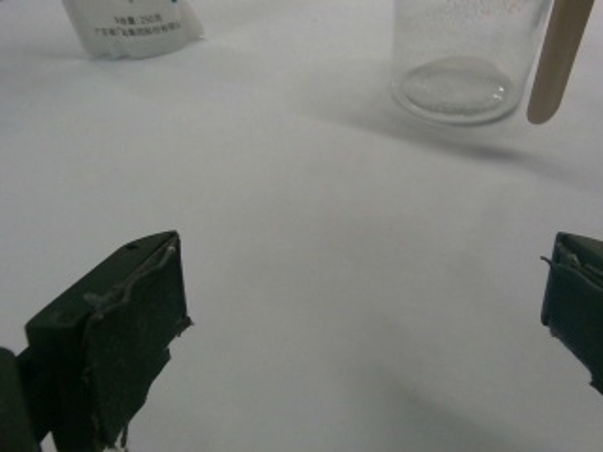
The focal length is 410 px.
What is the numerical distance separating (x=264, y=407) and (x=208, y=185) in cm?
12.0

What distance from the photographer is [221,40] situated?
0.337m

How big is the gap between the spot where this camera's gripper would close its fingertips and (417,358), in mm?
56

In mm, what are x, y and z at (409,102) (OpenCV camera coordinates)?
(66, -75, 244)

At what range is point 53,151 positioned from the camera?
25.3cm

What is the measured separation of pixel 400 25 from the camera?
0.721 ft

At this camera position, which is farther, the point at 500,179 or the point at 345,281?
the point at 500,179

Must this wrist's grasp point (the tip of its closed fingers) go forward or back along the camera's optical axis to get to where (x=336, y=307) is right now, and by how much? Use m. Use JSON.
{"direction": "forward", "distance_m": 0.047}

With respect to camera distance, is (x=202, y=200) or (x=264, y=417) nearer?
(x=264, y=417)

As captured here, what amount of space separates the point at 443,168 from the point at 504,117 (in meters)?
0.060

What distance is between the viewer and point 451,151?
8.41 inches

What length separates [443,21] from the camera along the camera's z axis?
197mm

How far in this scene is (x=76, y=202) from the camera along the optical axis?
0.721 feet

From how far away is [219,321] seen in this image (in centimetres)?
16.2

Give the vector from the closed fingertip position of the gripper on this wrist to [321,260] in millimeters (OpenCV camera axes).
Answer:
(-7, 9, 64)

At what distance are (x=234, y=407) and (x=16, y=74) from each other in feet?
1.073

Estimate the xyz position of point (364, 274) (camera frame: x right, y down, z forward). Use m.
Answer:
(0.026, 0.020, 0.168)

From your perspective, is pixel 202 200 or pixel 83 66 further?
pixel 83 66

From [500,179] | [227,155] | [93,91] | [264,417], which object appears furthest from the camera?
[93,91]

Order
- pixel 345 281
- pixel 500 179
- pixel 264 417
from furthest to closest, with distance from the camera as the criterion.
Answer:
pixel 500 179 > pixel 345 281 > pixel 264 417

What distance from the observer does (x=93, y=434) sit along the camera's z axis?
0.215ft

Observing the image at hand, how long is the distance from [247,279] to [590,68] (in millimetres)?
259

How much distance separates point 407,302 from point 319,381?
0.045 m

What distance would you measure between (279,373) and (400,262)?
0.066 meters

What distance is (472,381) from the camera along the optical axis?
0.134m

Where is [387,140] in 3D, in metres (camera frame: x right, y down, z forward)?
(0.048, -0.048, 0.226)

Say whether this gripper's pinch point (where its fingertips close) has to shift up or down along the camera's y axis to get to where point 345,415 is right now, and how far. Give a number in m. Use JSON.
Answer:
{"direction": "down", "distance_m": 0.055}
